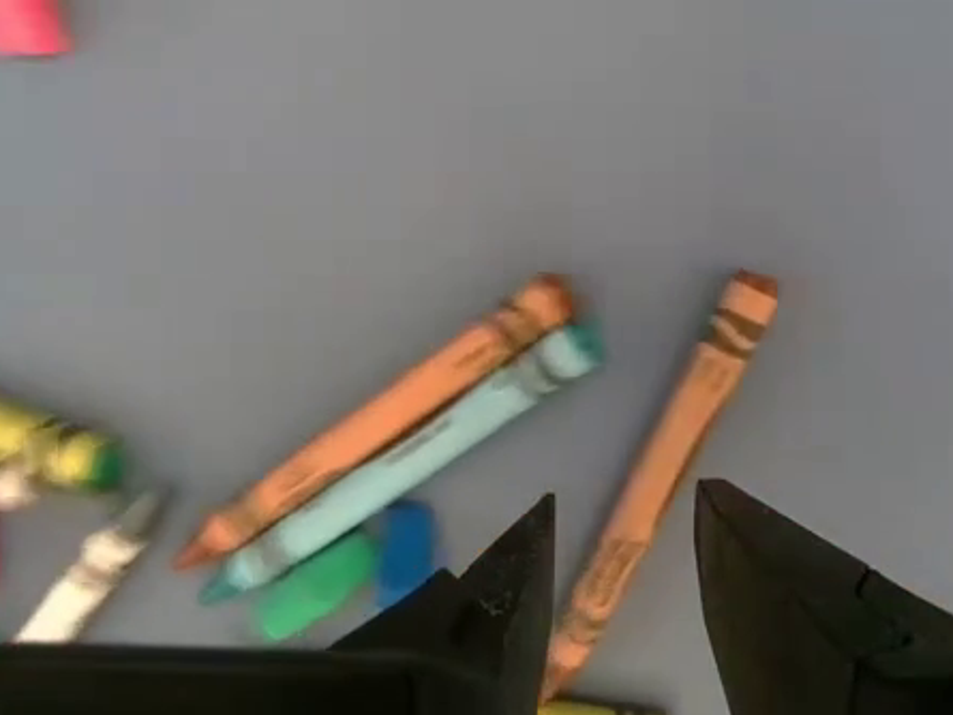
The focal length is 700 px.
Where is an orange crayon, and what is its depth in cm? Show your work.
Position in the image: (677, 437)
Endpoints: (548, 697), (762, 275)
Apparent size = sqrt((762 - 548)^2 + (697 - 275)^2) = 473 px
True size ≈ 8.8 cm
Depth = focal length * true size / apparent size = 700 * 8.8 / 473 = 13.0 cm
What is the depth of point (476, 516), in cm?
13.2
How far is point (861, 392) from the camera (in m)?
0.123
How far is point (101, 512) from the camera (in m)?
0.136
